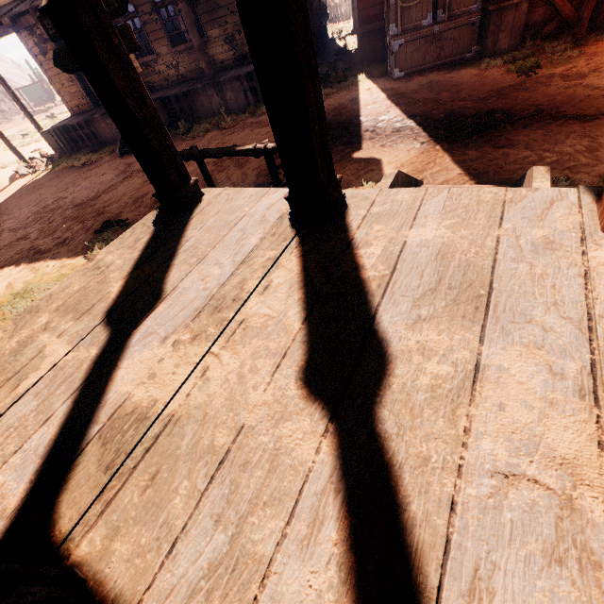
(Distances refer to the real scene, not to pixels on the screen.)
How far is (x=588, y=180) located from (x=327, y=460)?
4.44m

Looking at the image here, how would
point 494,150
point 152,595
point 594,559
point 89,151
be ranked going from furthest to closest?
point 89,151 > point 494,150 > point 152,595 > point 594,559

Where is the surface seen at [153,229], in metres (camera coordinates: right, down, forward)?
(-1.50, -0.73, 3.05)

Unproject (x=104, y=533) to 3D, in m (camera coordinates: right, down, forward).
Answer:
(-0.79, 0.93, 1.21)

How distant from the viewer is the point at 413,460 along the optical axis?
1115 mm

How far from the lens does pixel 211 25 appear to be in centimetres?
988

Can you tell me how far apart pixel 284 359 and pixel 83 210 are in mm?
7716

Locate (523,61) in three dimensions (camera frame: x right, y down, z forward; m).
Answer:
(4.76, -5.17, 6.50)

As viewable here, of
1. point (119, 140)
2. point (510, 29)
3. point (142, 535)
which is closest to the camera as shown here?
point (142, 535)

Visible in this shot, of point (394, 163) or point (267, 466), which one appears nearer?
point (267, 466)

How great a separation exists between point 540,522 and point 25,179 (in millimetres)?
15359

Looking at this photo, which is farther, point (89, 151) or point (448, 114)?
point (89, 151)

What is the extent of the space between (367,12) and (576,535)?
12.8 meters

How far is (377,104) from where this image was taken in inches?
285

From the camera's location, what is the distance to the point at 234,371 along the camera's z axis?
1605 mm

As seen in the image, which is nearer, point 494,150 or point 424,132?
point 494,150

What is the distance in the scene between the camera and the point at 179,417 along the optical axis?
1.49 meters

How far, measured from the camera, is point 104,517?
4.10ft

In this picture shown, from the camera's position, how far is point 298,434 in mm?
1276

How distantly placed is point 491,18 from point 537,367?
9753 mm

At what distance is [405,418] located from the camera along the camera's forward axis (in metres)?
1.22

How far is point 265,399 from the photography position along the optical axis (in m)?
1.44

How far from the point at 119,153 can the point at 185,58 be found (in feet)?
14.1
